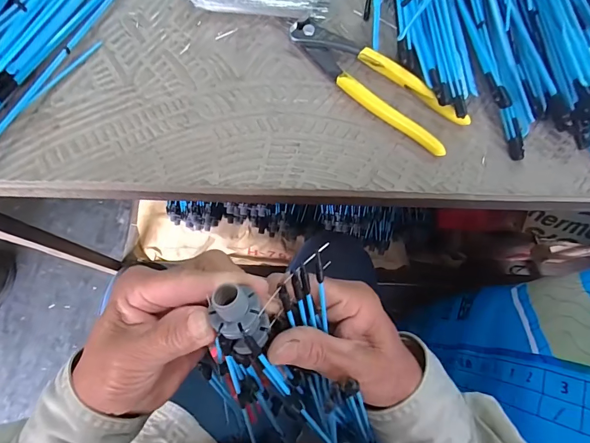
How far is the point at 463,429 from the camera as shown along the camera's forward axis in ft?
0.803

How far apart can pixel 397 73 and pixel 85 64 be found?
26.8cm

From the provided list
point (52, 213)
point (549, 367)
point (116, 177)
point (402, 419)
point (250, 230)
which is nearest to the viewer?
point (402, 419)

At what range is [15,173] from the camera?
0.990 feet

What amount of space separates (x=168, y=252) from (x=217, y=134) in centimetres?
65.6

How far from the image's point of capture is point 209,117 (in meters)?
0.318

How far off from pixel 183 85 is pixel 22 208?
101.5cm

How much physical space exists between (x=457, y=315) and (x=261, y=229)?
44.1 centimetres

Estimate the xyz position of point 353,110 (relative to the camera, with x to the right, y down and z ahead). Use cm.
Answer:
(4.9, -9.3, 32.2)

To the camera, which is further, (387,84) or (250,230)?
(250,230)

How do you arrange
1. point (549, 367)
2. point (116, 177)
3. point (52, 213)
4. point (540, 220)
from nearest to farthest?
point (116, 177) < point (549, 367) < point (540, 220) < point (52, 213)

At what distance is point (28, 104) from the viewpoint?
1.038 ft

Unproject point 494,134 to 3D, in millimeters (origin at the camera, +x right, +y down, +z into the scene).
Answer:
(164, -72, 315)

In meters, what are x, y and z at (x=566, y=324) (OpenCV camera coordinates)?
(0.331, 0.125, 0.464)

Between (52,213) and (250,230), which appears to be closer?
(250,230)

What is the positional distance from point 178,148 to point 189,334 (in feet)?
0.574

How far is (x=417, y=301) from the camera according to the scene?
1022mm

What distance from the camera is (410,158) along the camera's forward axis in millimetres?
308

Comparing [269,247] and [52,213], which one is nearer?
[269,247]

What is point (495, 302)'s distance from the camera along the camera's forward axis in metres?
0.654

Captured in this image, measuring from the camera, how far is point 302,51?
33.6 cm

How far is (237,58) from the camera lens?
1.108 feet

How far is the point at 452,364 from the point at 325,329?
1.929ft
